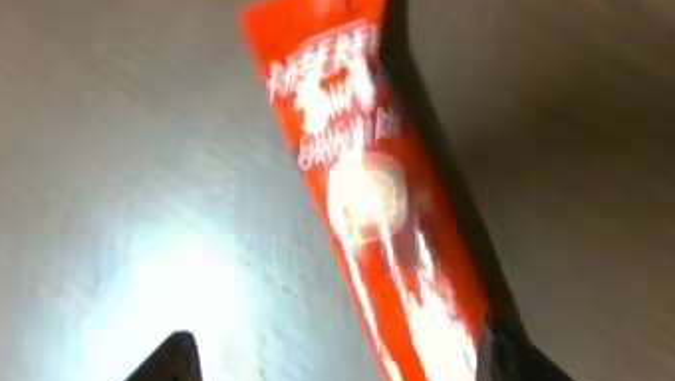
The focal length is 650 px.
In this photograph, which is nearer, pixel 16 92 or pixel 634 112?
pixel 634 112

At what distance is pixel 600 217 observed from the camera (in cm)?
14.7

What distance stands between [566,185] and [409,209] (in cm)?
3.8

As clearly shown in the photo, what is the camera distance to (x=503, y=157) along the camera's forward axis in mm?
148

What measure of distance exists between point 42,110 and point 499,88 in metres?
0.114

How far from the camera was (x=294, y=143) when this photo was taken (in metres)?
0.145

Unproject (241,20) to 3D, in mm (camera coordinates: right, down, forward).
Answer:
(-23, -41, 151)

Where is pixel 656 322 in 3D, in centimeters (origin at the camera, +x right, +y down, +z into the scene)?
(7.1, 2.9, 14.8)

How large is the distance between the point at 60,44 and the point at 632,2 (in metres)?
0.137

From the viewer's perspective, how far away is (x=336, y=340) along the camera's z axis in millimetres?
159

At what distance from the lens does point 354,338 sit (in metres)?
0.158

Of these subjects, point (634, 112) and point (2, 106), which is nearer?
point (634, 112)

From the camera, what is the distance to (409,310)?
142mm

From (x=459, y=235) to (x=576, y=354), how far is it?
4.0 centimetres

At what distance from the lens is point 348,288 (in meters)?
0.157

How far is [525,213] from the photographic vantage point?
0.149m

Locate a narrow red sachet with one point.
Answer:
(370,227)
